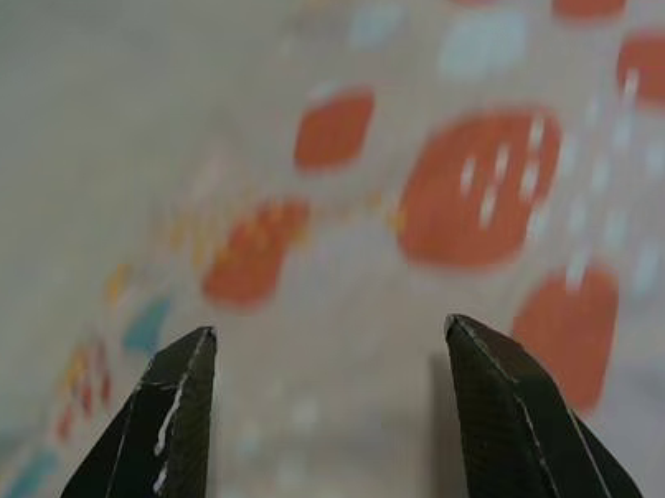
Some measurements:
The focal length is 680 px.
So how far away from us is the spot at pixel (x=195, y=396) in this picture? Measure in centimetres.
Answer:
9.9 cm
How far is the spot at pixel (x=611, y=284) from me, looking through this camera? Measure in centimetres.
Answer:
13.7 cm
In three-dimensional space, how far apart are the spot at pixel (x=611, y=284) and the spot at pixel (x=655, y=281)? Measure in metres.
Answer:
0.008 m
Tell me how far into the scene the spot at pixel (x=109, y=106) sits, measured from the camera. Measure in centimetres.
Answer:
49.1 cm
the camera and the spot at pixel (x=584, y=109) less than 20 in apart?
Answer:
yes
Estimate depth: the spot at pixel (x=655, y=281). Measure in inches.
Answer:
5.3 in
